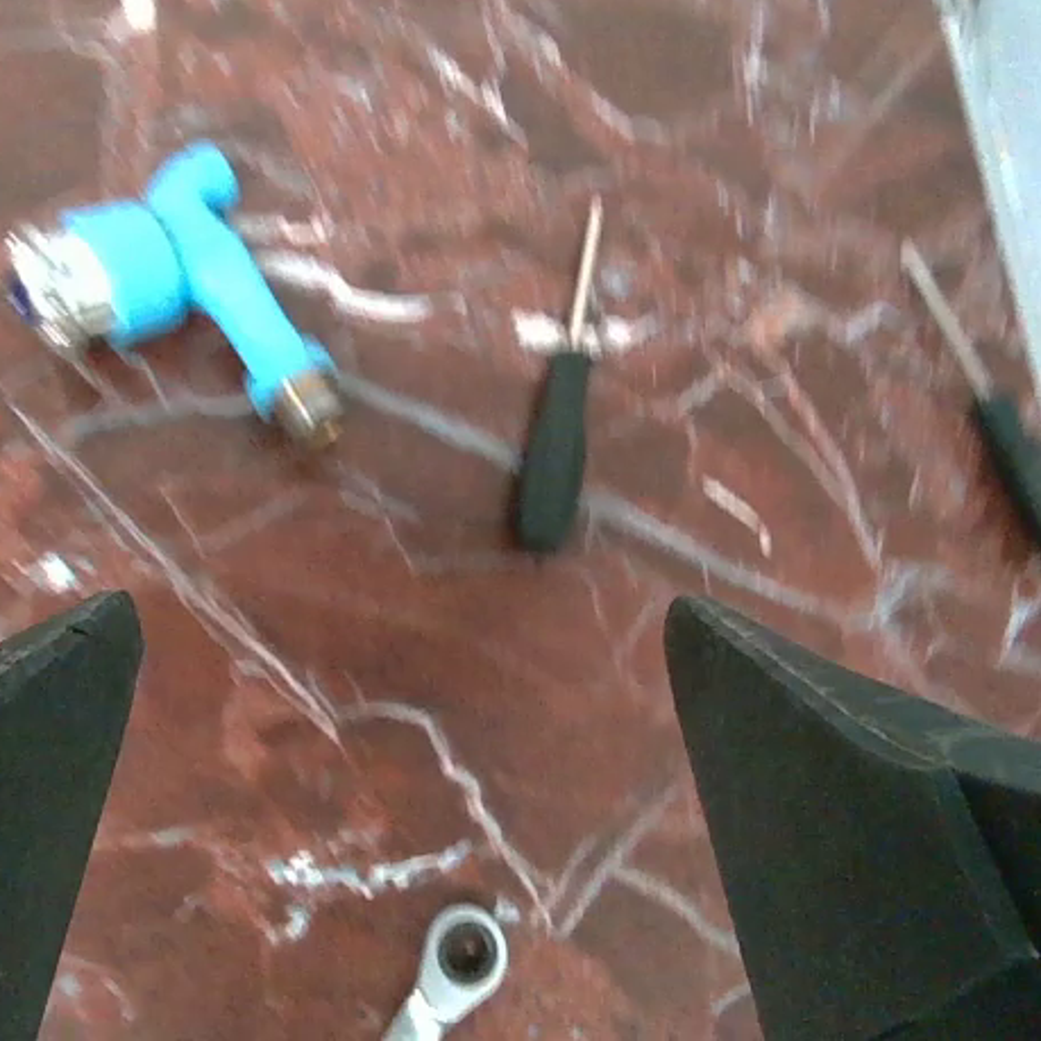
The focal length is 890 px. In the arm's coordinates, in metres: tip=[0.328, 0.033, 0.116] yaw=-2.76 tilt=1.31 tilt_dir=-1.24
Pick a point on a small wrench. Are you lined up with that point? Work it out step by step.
Small wrench: pixel (463, 951)
Spot straight below the gripper: (316, 730)
Offset right in the image ≈ 0.040 m
Offset up in the image ≈ -0.055 m
Image right, in the arm's axes = (cos(yaw), sin(yaw)) = (cos(-2.76), sin(-2.76)) = (-0.928, -0.372)
Image up, in the arm's axes = (-sin(yaw), cos(yaw)) = (0.372, -0.928)
Move = offset right × image right + offset up × image up = 0.040 × (-0.928, -0.372) + (-0.055) × (0.372, -0.928) = (-0.058, 0.036) m
Target = tip + move = (0.328, 0.033) + (-0.058, 0.036) = (0.270, 0.069) m
Length of the move = √((-0.058)² + 0.036²) = 0.068 m
Lined up (within 0.02 m)? 0.068 ≥ 0.02, so no
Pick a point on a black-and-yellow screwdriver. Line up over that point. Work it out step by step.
Black-and-yellow screwdriver: pixel (554, 456)
Spot straight below the gripper: (316, 730)
Offset right in the image ≈ 0.069 m
Offset up in the image ≈ 0.084 m
Image right, in the arm's axes = (cos(yaw), sin(yaw)) = (cos(-2.76), sin(-2.76)) = (-0.928, -0.372)
Image up, in the arm's axes = (-sin(yaw), cos(yaw)) = (0.372, -0.928)
Move = offset right × image right + offset up × image up = 0.069 × (-0.928, -0.372) + 0.084 × (0.372, -0.928) = (-0.033, -0.104) m
Target = tip + move = (0.328, 0.033) + (-0.033, -0.104) = (0.295, -0.071) m
Length of the move = √((-0.033)² + (-0.104)²) = 0.109 m
Lined up before moving (within 0.02 m)? 0.109 ≥ 0.02, so no
